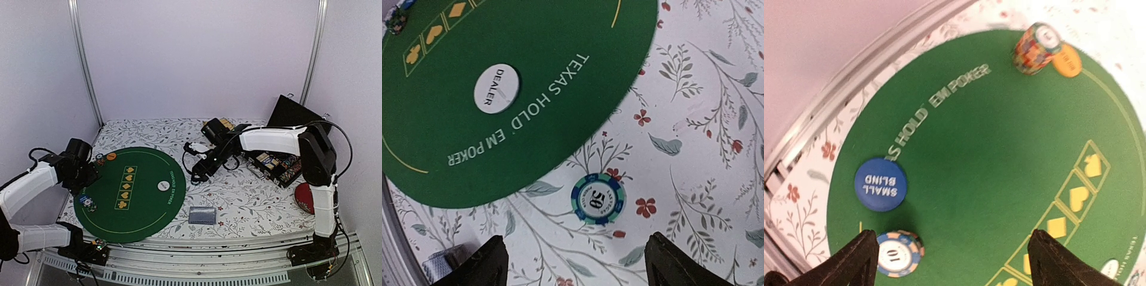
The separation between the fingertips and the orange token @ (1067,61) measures 9.7 in.
